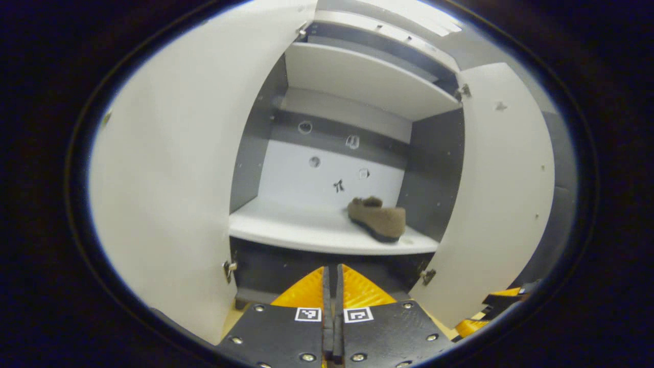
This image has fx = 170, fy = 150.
(1) Is pixel (251, 285) in front of pixel (388, 259), as seen from the camera?
Solution: Yes
(2) Straight-line distance, pixel (251, 285) to pixel (388, 259) in cm? Just the number.
Solution: 47.3
(3) Estimate, in the real 3D scene, the distance from pixel (354, 262) to pixel (431, 85). Use cm. Just the number.
Solution: 65.2
(4) Depth to pixel (354, 262), please. Use cm. Just the number.
Solution: 48.4
(5) What's the straight distance from pixel (275, 168) over to pixel (266, 164) in cm? Just the number.
Solution: 3.2
(6) At what distance from the camera does pixel (266, 164) appear in cm? Just the number.
Solution: 46.9
